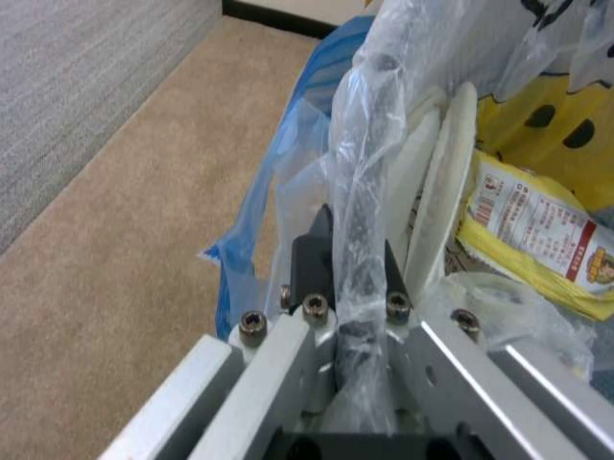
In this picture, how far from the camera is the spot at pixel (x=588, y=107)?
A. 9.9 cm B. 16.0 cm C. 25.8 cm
B
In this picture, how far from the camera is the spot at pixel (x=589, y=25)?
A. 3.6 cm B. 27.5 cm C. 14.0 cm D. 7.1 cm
C
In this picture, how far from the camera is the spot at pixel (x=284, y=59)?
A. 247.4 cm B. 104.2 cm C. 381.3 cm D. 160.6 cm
B
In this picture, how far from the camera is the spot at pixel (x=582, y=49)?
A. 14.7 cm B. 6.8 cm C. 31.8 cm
A
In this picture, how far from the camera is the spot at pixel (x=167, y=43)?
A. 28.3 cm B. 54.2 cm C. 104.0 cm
C
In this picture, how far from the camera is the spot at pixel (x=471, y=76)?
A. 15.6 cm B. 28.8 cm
A
